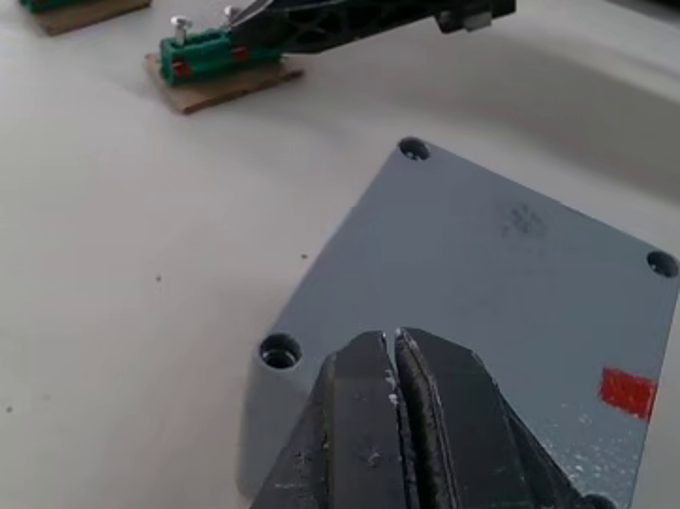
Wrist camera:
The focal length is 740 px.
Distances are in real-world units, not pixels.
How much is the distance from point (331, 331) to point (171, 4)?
20 cm
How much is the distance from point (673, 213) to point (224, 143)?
16 cm
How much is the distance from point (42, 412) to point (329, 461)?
13 cm
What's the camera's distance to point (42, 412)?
18 cm
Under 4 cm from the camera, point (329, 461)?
No
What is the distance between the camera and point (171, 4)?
29 cm
